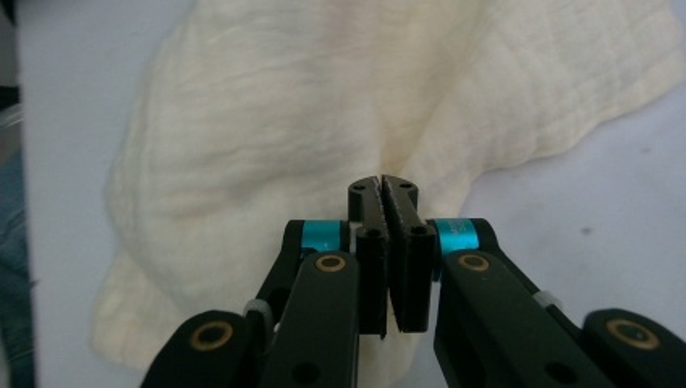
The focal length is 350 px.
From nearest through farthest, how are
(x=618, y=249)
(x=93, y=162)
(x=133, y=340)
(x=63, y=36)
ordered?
(x=618, y=249) < (x=133, y=340) < (x=93, y=162) < (x=63, y=36)

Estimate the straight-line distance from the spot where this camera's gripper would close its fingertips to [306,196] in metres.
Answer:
0.025

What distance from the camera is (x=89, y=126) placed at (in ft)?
0.594

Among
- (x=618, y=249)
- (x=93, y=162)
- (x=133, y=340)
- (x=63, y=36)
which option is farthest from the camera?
(x=63, y=36)

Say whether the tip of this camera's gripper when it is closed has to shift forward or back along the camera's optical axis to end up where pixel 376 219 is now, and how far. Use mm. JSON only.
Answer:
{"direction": "back", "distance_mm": 28}

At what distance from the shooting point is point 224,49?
17.0cm

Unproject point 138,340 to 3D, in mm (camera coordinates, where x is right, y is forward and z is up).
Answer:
(-76, 130, -54)

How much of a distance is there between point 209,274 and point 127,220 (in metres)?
0.064

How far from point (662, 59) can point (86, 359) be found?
9.39 inches

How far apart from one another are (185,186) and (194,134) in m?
0.027

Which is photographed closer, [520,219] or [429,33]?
[520,219]

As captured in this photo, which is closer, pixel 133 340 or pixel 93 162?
pixel 133 340

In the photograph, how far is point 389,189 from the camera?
0.097m

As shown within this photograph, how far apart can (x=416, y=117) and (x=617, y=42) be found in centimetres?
8.1

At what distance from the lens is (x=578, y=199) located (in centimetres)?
11.3

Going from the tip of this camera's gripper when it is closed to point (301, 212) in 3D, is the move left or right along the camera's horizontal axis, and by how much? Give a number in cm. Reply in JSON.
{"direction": "left", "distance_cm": 2.3}

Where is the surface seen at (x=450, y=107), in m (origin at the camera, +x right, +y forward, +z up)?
(0.038, 0.123, 0.031)

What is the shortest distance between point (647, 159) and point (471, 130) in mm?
56

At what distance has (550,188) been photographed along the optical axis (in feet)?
0.382

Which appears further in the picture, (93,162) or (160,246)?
(93,162)

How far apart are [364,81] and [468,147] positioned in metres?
0.049

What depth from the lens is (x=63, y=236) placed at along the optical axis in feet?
0.517

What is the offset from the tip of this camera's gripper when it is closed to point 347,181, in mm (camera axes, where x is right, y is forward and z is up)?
(-7, 9, 13)

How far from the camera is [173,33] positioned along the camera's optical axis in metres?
0.190

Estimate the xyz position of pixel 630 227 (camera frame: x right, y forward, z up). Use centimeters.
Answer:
(8.9, 10.7, -1.0)

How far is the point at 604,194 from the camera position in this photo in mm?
112

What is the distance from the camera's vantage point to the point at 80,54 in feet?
0.680
